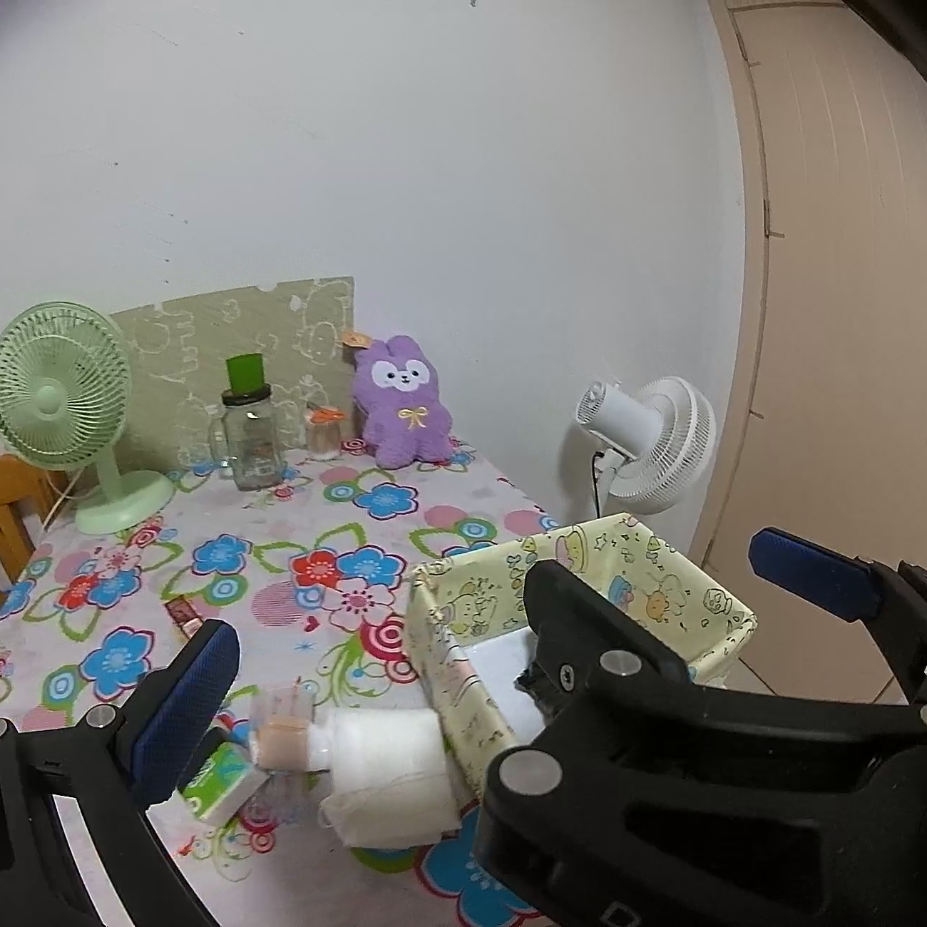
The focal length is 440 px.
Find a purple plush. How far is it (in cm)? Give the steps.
Position in the image: (396, 381)
Opposite edges: (364, 411), (438, 393)
Apparent size = sqrt((438 - 364)**2 + (411 - 393)**2) = 76 px
True size ~ 11.6 cm
Distance from the camera = focal length * true size / apparent size = 440 * 11.6 / 76 = 67.2 cm
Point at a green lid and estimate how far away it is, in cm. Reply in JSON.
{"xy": [244, 368], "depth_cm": 52.7}
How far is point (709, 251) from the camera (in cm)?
80.4
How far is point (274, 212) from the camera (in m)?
0.541
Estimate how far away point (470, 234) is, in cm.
65.6
